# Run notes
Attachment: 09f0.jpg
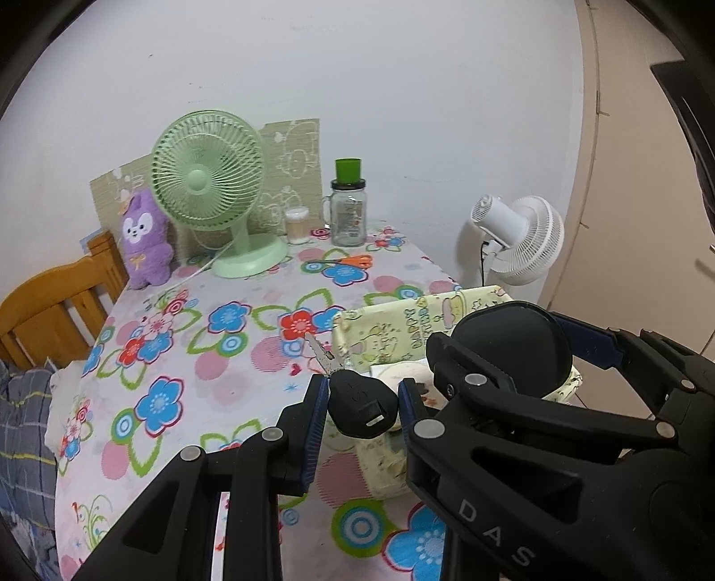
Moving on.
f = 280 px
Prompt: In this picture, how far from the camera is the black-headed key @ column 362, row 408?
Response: 11 cm

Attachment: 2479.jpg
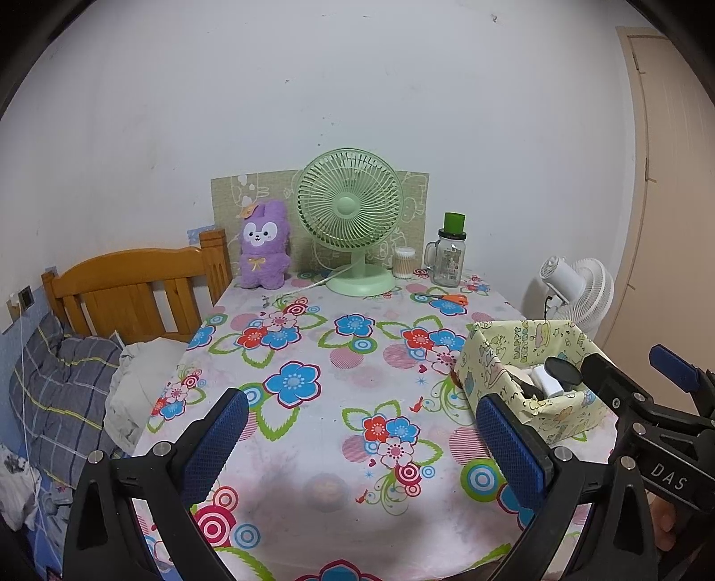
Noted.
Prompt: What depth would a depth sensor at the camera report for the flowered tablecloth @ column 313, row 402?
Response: 35 cm

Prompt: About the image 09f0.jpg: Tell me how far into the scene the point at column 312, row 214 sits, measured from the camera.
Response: 65 cm

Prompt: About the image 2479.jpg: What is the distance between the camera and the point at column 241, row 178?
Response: 62 cm

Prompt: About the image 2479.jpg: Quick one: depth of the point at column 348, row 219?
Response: 51 cm

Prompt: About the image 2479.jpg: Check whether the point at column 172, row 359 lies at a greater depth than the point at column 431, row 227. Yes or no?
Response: no

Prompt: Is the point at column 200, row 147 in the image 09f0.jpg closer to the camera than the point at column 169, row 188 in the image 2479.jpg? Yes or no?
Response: yes

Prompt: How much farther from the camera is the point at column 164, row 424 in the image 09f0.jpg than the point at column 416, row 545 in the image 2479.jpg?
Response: 7 cm

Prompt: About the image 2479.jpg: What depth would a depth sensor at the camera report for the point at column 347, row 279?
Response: 66 cm

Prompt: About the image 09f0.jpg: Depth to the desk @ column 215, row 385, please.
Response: 30 cm

